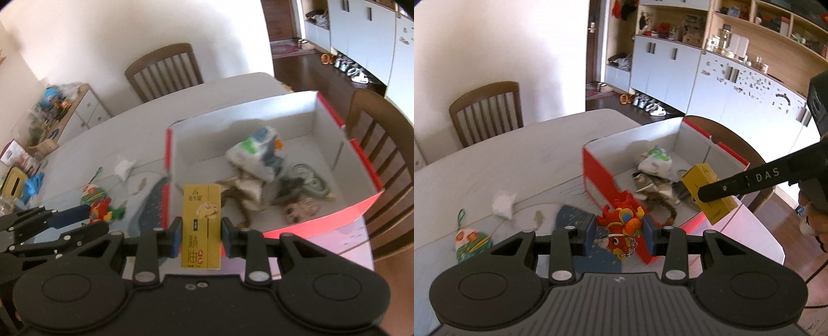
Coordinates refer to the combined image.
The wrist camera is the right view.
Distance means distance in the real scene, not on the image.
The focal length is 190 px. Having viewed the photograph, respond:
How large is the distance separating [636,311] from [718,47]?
228.6 cm

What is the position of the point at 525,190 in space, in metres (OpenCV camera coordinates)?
(-0.200, 0.041, 0.384)

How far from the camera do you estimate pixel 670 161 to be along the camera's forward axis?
35.8 cm

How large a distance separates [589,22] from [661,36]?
1.177 metres

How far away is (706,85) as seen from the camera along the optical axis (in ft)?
5.660

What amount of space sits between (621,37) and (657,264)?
3.289m

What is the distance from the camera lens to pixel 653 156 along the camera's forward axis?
36.2cm

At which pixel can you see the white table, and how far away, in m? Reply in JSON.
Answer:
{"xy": [504, 165], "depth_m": 0.433}

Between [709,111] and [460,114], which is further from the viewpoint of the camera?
[709,111]

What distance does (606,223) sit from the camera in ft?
0.489

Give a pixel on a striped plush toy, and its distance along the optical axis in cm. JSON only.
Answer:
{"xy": [657, 191], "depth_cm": 35.9}

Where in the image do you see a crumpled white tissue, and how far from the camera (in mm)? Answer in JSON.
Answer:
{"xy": [503, 204], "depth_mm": 327}

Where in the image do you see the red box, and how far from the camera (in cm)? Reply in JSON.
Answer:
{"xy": [595, 170], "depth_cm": 32.0}

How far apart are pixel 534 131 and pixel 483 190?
25.7 centimetres

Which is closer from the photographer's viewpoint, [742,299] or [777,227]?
[742,299]

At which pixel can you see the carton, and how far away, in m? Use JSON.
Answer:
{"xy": [717, 209], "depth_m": 0.190}

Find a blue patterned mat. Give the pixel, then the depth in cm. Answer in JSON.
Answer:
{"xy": [574, 214], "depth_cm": 35.5}

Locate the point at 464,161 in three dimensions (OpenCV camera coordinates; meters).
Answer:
(-0.442, -0.031, 0.426)

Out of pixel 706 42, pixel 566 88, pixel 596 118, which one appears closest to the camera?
pixel 596 118

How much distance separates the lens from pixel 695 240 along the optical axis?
0.092 m

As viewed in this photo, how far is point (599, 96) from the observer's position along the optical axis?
2.724m

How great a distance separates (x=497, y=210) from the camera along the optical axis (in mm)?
315

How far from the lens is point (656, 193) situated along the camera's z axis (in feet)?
1.178
